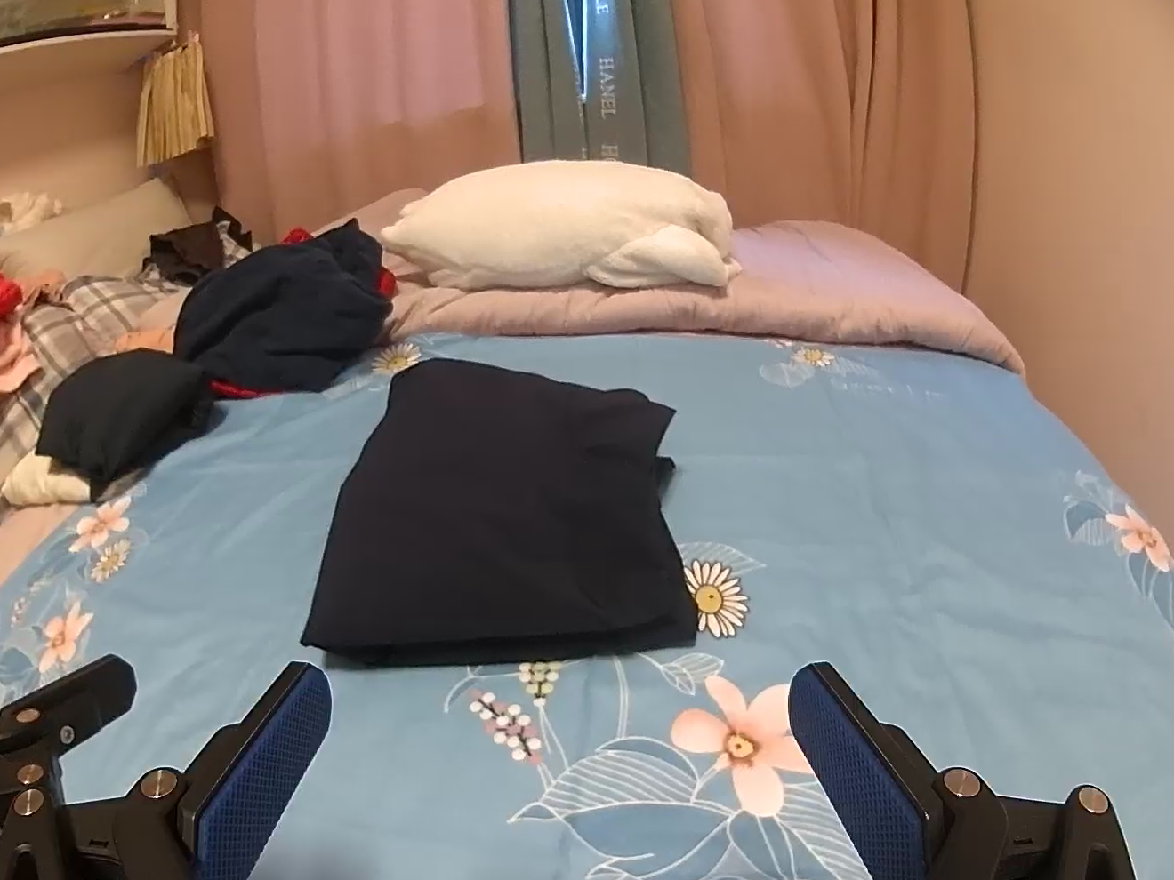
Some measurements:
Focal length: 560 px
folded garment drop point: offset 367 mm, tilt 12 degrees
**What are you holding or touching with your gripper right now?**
My gripper is open and isn't holding anything.

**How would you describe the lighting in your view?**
Warm indoor lighting, fairly soft

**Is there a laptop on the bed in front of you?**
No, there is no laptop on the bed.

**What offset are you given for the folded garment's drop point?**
367 mm

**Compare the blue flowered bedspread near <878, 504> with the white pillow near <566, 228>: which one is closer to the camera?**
The blue flowered bedspread, by the look of it.

